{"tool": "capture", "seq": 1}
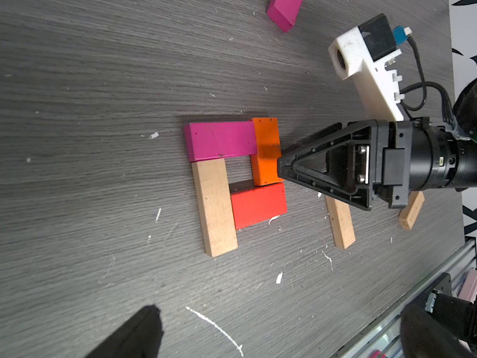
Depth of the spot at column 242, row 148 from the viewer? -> 22.5 centimetres
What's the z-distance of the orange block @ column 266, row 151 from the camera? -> 23.7 centimetres
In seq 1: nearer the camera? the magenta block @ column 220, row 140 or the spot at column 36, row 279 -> the spot at column 36, row 279
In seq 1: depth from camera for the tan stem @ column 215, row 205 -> 21.0 centimetres
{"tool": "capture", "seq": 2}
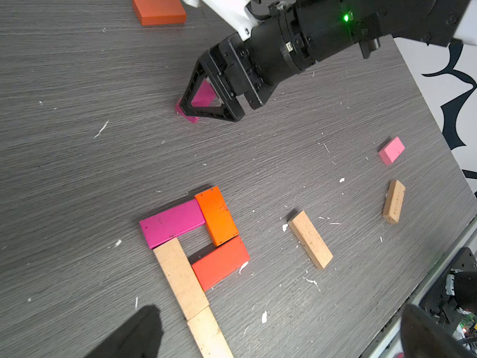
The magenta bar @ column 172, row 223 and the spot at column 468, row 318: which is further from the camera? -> the spot at column 468, row 318
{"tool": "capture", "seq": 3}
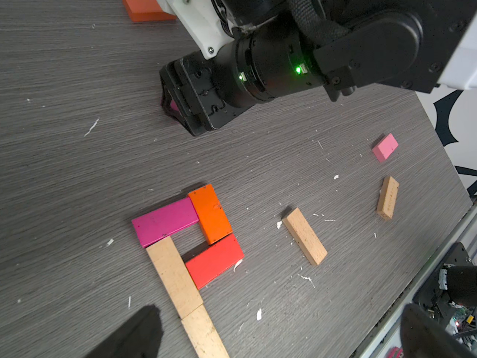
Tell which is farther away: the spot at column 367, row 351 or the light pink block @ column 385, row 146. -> the light pink block @ column 385, row 146
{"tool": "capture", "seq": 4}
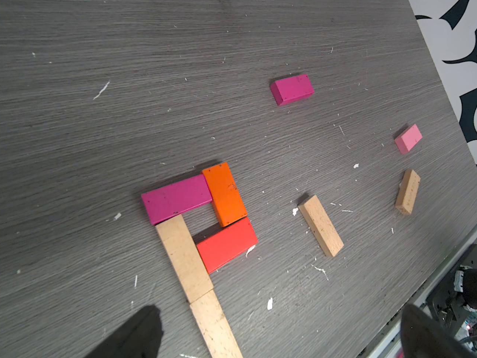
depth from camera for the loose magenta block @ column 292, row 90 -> 33.4 centimetres
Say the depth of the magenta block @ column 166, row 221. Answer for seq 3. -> 27.6 centimetres
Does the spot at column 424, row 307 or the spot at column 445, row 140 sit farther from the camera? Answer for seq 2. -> the spot at column 445, row 140
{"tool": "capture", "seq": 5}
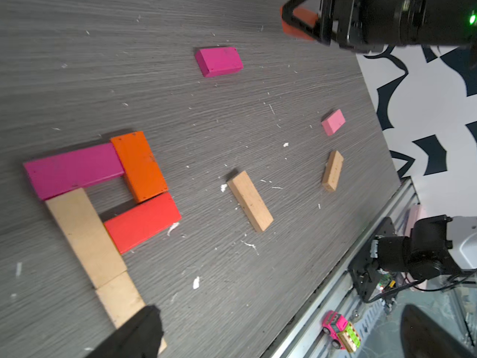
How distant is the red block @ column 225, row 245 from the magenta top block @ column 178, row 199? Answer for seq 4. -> 6.4 centimetres
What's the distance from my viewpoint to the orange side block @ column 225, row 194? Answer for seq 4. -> 27.0 centimetres
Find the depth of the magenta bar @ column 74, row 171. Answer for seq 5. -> 22.6 centimetres
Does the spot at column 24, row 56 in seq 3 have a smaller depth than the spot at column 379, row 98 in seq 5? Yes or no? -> yes
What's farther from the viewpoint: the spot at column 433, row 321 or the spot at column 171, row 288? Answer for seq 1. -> the spot at column 171, row 288
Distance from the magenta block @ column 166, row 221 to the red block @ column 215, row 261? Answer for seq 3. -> 6.6 centimetres
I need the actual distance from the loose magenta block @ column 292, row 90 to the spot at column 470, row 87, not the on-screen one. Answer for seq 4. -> 53.5 centimetres
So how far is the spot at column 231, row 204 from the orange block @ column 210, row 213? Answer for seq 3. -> 3.8 centimetres
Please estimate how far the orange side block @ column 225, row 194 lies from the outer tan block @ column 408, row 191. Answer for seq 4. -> 31.8 centimetres
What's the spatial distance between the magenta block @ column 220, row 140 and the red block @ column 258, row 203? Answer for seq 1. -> 6.4 centimetres
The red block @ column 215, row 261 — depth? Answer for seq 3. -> 28.0 centimetres
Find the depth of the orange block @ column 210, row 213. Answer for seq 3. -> 29.3 centimetres
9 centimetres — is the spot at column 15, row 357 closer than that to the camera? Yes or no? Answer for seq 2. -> no
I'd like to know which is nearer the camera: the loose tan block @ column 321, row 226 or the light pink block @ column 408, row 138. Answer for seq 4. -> the loose tan block
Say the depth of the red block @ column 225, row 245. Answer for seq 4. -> 25.8 centimetres
